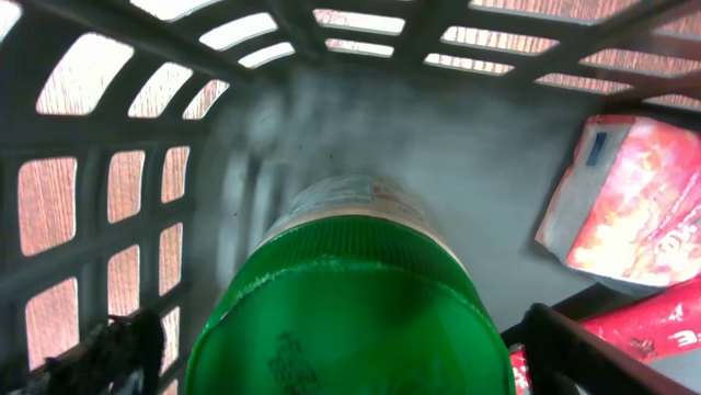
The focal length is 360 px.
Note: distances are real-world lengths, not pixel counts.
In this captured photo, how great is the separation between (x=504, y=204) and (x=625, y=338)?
0.217 ft

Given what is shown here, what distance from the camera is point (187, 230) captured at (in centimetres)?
14.5

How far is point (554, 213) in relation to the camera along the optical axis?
137 mm

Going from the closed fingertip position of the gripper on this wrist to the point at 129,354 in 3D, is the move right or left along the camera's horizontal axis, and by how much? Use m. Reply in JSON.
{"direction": "left", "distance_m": 0.047}

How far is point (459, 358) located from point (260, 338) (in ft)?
0.130

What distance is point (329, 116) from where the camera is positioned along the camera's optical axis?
0.140 meters

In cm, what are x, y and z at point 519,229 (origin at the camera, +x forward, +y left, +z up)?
(14.7, -7.0, -1.3)

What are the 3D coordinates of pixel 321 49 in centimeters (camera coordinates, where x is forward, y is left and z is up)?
(11.6, 1.0, 4.9)

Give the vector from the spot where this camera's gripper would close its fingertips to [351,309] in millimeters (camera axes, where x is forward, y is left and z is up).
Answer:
(-26, -1, 12)

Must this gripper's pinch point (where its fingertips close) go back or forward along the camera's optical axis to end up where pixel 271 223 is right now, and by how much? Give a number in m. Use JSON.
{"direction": "forward", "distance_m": 0.057}

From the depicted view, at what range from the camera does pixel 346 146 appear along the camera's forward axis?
0.143 metres

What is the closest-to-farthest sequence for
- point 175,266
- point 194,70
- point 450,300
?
1. point 450,300
2. point 194,70
3. point 175,266

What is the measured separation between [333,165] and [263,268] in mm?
78

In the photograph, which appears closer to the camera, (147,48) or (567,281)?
(147,48)

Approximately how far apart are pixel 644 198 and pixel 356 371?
4.41 inches

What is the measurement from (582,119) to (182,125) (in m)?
0.145

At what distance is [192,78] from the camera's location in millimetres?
109

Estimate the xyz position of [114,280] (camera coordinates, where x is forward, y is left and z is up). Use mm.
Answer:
(106, 71, -25)

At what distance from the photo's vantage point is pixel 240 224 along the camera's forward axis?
15.2cm

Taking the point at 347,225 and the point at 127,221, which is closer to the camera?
the point at 347,225

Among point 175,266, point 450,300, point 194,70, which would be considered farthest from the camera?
point 175,266

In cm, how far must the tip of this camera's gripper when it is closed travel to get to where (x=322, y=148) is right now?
7.3

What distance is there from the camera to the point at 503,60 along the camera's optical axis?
9.9cm

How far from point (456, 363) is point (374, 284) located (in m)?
0.023

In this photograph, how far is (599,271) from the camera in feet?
0.416

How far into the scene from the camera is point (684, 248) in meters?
0.122

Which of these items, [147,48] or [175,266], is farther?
[175,266]
